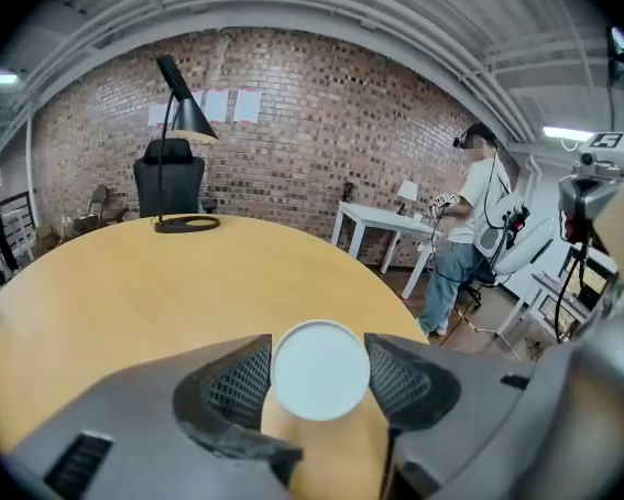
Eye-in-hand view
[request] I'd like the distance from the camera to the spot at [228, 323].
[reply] It's about 0.191 meters away.
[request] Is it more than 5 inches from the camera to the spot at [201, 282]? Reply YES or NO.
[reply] YES
